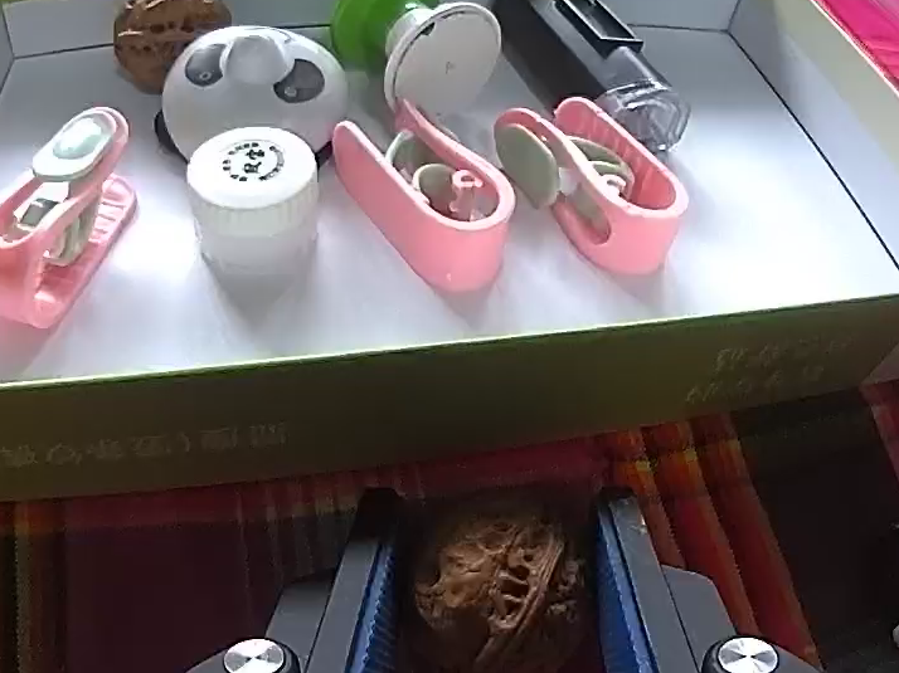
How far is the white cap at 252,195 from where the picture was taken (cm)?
About 14.3 cm.
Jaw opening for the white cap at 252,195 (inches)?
About 1.0 in.
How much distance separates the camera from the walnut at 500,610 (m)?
About 0.099 m.
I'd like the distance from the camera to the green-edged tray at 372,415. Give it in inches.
About 4.6 in.
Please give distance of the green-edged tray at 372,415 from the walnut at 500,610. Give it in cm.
About 3.6 cm.
